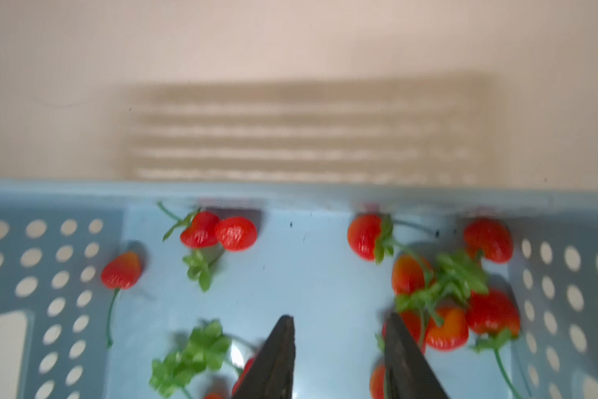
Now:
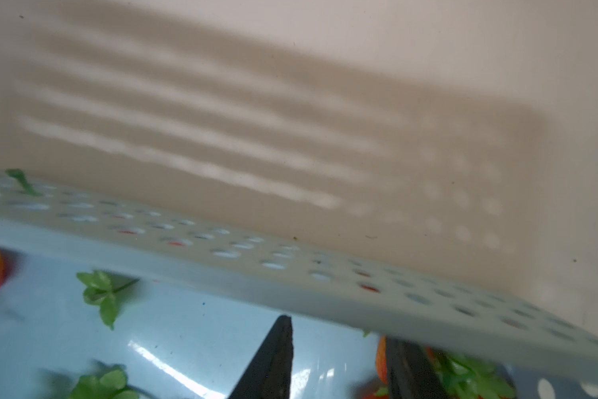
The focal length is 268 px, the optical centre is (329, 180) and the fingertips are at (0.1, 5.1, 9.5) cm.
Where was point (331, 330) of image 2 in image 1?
[353, 272]
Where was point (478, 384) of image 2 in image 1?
[467, 280]
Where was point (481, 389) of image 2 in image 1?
[471, 283]
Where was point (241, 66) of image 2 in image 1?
[262, 101]
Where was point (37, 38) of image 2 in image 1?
[138, 119]
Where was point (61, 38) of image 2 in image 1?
[151, 115]
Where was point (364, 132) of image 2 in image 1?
[353, 123]
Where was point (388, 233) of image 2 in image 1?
[384, 190]
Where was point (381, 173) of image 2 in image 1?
[371, 148]
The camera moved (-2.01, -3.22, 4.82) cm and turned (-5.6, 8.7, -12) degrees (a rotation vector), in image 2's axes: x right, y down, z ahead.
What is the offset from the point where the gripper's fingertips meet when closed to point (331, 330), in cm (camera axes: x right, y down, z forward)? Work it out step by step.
Same point in image 1: (353, 272)
Lens distortion: small
Corrected for the turn = (353, 272) rotated by (5.6, -8.7, 12) degrees = (296, 243)
Parallax in y = 243 - 330 = -87 px
Pixels from centre = 243 - 180 = 63 px
Depth = (focal length * move down - pixels from centre * move ahead) / parallax = (268 * (-3.22) - 63 * 4.82) / (-87) = (-862.96 - 303.66) / (-87) = -1166.62 / (-87) = 13.4 cm
Right of the camera ≈ 0.1 cm
Down from the camera ≈ 7.0 cm
From the fingertips = (right, down, depth) - fingertips = (0.1, 7.0, 13.4) - (0.1, 5.1, 9.5) = (0.0, 1.9, 3.9) cm
Would the fingertips close on that exact spot? no
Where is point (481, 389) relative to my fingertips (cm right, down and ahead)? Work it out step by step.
Same point in image 1: (471, 283)
Lens distortion: small
Corrected for the turn = (471, 283) rotated by (5.6, -8.7, 12) degrees = (400, 270)
Parallax in y = 270 - 389 = -119 px
Pixels from centre = 270 - 180 = 90 px
Depth = (focal length * move down - pixels from centre * move ahead) / parallax = (268 * (-3.22) - 90 * 4.82) / (-119) = (-862.96 - 433.8) / (-119) = -1296.76 / (-119) = 10.9 cm
Right of the camera ≈ 6.2 cm
Down from the camera ≈ 7.9 cm
From the fingertips = (right, down, depth) - fingertips = (6.2, 7.9, 10.9) - (0.1, 5.1, 9.5) = (6.1, 2.8, 1.4) cm
Would the fingertips close on that exact spot? no
